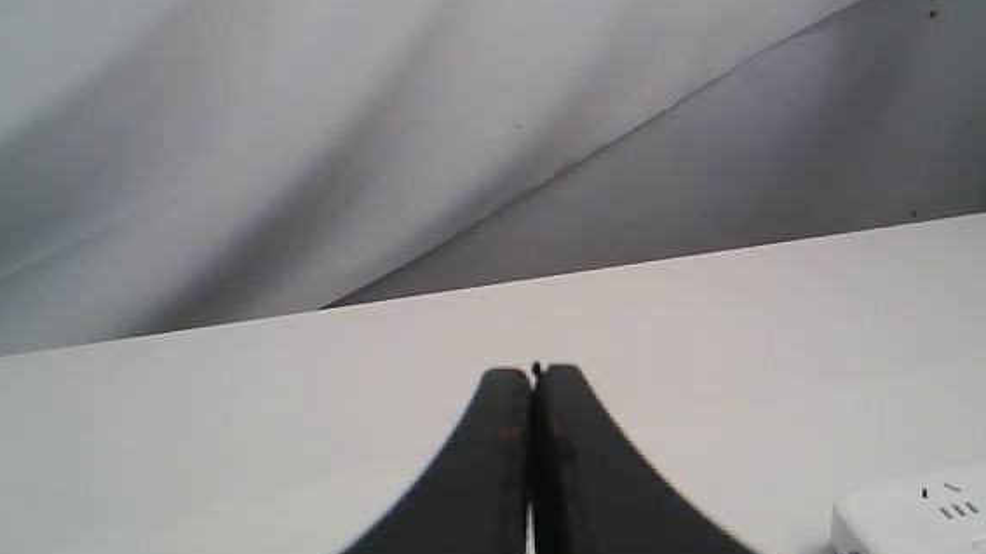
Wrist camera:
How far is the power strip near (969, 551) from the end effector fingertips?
313 millimetres
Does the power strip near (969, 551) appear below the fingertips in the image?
yes
